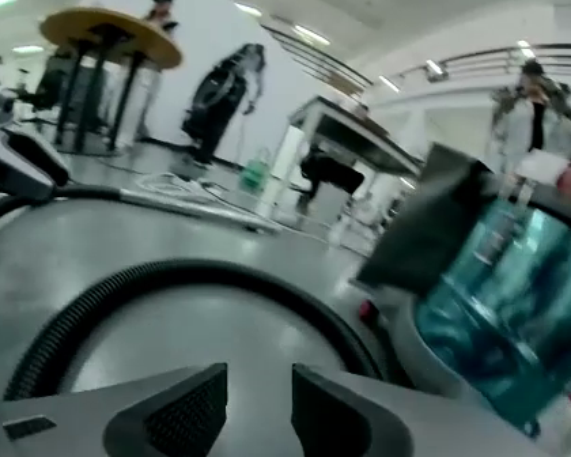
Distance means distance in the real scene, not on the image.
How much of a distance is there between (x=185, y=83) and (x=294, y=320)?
3.85 metres

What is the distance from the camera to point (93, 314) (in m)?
0.15

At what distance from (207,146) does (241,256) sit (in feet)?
5.69

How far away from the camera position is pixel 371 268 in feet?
1.53

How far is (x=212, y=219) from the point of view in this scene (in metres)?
0.60

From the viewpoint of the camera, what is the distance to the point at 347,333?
0.939ft

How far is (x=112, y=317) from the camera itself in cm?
17.0

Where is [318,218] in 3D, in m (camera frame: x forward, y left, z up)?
(1.410, -0.226, 0.070)

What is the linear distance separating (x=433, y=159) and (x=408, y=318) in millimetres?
333

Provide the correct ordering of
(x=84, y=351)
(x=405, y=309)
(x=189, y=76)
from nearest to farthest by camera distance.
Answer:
(x=84, y=351) → (x=405, y=309) → (x=189, y=76)

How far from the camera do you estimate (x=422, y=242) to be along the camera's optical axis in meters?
0.41

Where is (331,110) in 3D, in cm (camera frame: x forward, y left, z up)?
(122.9, -28.9, 73.1)

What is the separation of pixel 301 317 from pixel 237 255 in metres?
0.21

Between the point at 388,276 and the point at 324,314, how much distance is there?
22.3 cm

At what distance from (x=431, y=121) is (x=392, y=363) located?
4356 mm

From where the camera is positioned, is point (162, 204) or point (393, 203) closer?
point (162, 204)

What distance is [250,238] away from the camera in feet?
1.91

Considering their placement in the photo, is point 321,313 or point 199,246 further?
point 199,246

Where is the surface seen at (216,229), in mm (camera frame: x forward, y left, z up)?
(549, 188, 1)

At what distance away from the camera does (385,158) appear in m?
1.62

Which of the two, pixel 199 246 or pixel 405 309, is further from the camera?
pixel 199 246

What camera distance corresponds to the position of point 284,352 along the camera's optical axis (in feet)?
0.78

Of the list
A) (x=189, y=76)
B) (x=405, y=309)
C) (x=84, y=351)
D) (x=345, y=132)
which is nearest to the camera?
(x=84, y=351)
